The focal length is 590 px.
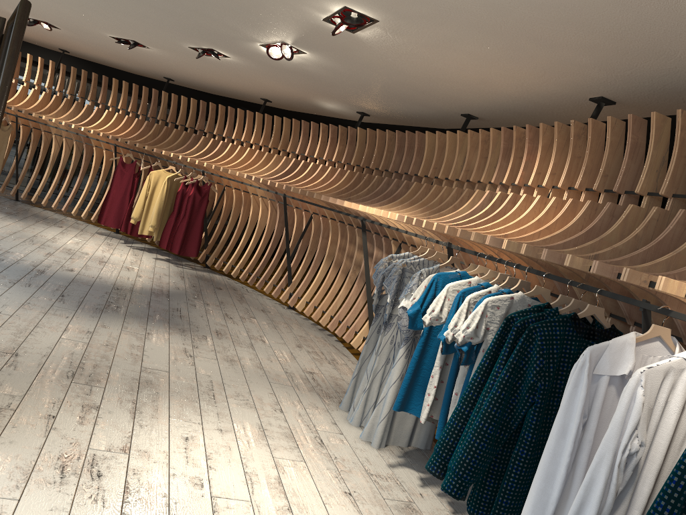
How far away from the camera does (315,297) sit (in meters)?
7.38

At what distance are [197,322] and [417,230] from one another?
231 centimetres

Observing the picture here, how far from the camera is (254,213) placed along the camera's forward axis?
8.88 meters

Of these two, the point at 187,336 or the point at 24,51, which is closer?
the point at 187,336

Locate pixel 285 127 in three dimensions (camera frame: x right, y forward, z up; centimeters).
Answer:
(-83, 863, 174)

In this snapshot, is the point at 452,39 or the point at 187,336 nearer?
the point at 452,39

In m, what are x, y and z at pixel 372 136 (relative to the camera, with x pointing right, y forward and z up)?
(0.37, 7.34, 1.37)

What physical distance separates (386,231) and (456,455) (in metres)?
3.97

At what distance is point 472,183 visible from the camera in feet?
18.5

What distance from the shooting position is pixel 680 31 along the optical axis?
2.96m

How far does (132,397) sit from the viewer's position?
361 cm

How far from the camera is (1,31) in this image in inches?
117

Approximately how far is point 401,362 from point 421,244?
2023 millimetres

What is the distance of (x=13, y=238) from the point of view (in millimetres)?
7198

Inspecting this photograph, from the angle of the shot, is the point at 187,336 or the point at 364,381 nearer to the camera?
the point at 364,381

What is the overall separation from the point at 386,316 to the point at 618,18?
2.29m

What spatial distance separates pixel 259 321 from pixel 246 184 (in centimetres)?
221

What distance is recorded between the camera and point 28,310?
15.4 ft

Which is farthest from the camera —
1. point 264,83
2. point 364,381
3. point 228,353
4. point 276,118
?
point 276,118

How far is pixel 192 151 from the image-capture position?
939 centimetres

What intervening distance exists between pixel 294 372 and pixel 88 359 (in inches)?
68.3

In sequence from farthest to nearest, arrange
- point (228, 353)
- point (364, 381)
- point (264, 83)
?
point (264, 83) → point (228, 353) → point (364, 381)

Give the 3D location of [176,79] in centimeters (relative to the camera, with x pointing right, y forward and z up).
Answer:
(-281, 1002, 283)
